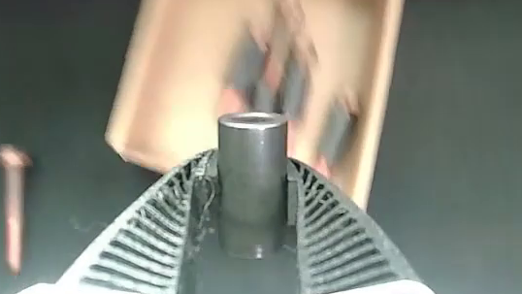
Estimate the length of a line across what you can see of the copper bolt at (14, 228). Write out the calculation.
Actual size ≈ 8.4 cm
Edge pixels: (14, 147), (14, 273)
Size in pixels = 273 - 147 = 126 px
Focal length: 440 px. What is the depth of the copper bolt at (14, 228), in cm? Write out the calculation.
Depth = focal length * actual size / size in pixels = 440 * 8.4 / 126 = 29.3 cm
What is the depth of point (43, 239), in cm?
29.6
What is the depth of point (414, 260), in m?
0.288
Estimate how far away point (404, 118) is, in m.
0.313
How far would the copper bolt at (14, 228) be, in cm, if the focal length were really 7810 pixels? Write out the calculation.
Depth = focal length * actual size / size in pixels = 7810 * 8.4 / 126 = 520.7 cm
